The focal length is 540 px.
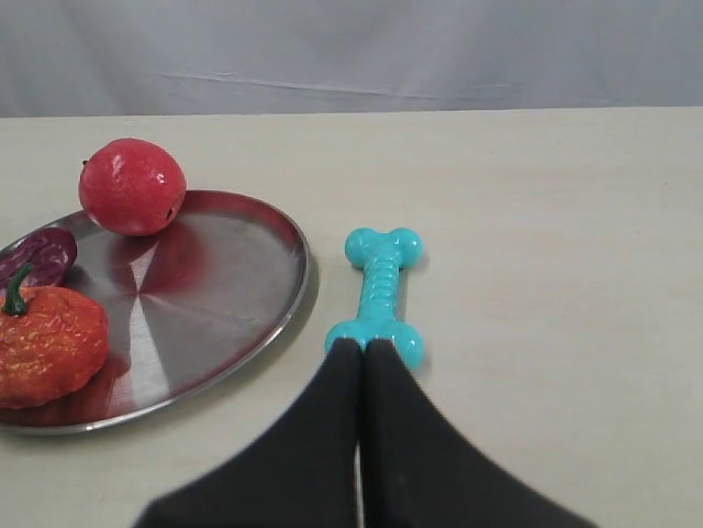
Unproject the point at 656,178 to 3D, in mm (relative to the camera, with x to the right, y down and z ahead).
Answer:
(283, -57, 505)

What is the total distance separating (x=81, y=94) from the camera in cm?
98.9

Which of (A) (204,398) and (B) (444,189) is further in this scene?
(B) (444,189)

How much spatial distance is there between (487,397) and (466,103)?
797 millimetres

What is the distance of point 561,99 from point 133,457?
93.1 centimetres

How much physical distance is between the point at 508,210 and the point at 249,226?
0.227 meters

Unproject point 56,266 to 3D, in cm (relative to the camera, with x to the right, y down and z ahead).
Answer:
(-23.1, 2.0, 42.9)

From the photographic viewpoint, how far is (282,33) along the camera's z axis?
95.5cm

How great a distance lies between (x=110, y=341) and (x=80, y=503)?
11.6cm

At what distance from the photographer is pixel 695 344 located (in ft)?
1.126

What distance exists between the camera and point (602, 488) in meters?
0.272

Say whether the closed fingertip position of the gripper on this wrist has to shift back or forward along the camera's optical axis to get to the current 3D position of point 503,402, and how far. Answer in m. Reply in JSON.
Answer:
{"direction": "forward", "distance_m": 0.197}

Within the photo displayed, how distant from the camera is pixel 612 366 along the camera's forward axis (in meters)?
0.334

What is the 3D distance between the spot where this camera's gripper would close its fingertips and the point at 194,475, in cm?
21.4

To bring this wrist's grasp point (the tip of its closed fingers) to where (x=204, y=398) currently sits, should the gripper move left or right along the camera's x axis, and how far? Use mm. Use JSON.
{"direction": "left", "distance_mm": 91}

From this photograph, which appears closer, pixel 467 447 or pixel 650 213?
pixel 467 447

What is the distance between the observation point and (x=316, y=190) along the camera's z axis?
1.747 feet

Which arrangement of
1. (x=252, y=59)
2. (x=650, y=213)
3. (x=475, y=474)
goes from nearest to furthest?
(x=475, y=474), (x=650, y=213), (x=252, y=59)

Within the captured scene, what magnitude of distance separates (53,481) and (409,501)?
30.8 cm

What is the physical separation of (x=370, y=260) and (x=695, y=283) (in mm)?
231

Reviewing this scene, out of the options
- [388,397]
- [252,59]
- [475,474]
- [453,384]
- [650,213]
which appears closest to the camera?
[475,474]

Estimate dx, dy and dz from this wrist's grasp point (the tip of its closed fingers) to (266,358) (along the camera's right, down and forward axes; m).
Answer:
(-0.057, 0.044, 0.238)

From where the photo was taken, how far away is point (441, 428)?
81 millimetres

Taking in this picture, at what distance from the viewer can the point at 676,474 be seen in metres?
0.275

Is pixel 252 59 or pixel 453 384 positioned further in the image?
pixel 252 59

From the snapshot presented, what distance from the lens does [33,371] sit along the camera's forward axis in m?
0.307

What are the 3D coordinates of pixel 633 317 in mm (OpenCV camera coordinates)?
(190, 51, 366)
